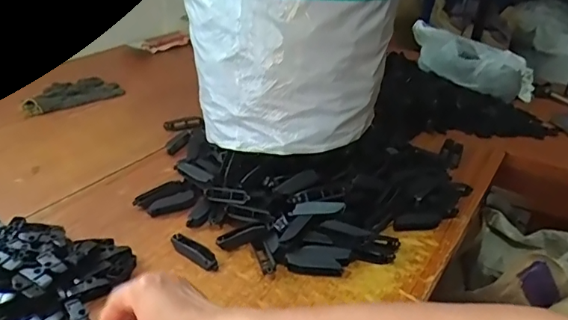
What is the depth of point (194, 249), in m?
0.592
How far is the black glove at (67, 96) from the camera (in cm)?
98.1
